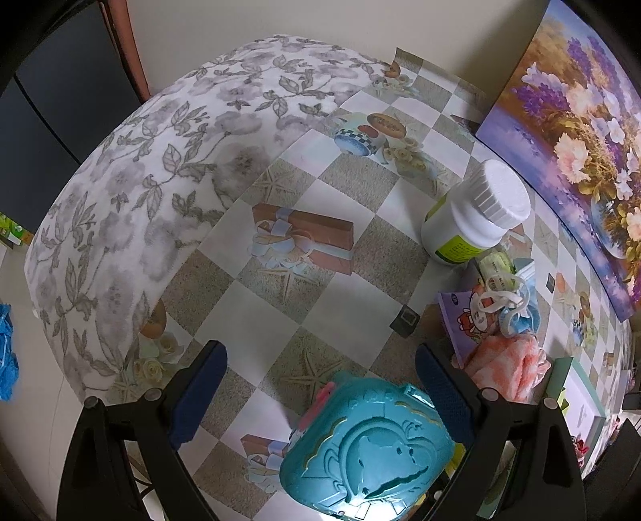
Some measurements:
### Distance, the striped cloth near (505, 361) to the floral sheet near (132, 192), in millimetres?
395 millimetres

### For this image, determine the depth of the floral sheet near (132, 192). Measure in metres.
0.216 metres

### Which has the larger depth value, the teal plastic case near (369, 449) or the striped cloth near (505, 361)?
the striped cloth

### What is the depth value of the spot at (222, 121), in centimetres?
25.0 centimetres

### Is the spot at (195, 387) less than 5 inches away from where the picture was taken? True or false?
true

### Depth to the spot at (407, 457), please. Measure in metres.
0.091 metres

